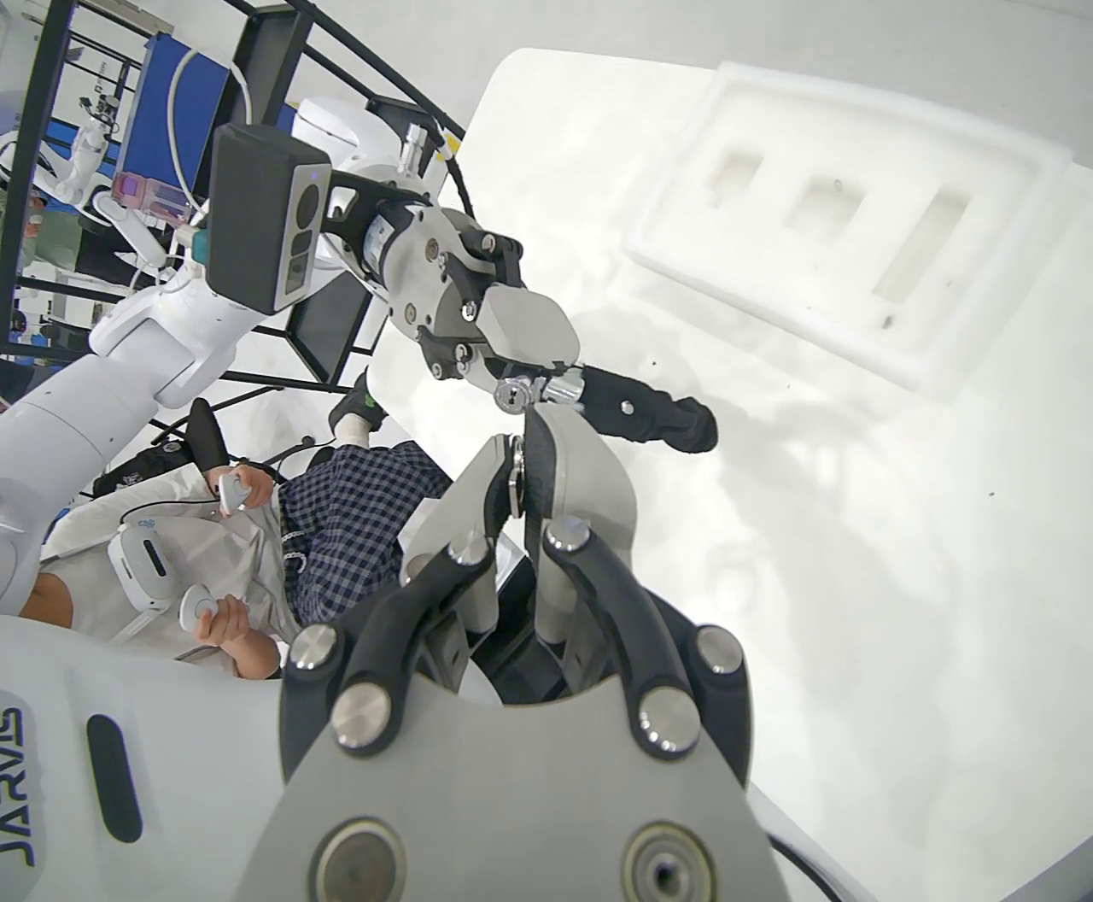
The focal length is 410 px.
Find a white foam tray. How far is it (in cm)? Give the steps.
Pixel: (863, 220)
Endpoints: (787, 329), (896, 94)
Apparent span = sqrt((896 - 787)^2 + (329 - 94)^2) = 259 px
Physical span ≈ 21.3 cm
Depth = focal length * physical span / apparent span = 410 * 21.3 / 259 = 33.7 cm
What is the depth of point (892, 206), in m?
0.317
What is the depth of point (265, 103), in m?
0.716
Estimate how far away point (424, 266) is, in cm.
22.7
